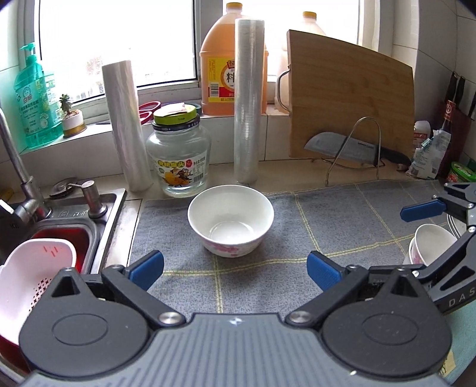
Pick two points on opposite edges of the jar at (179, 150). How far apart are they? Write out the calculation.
True size ≈ 10.7 cm
Endpoints: (146, 150), (210, 150)
Size in pixels = 210 - 146 = 64 px
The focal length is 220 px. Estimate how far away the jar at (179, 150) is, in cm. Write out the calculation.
Distance from the camera = focal length × true size / size in pixels = 220 × 10.7 / 64 = 36.8 cm
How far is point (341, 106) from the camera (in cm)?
36.8
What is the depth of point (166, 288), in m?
0.245
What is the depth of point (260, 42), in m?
0.276
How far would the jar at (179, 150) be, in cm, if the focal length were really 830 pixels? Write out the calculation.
Distance from the camera = focal length × true size / size in pixels = 830 × 10.7 / 64 = 138.8 cm
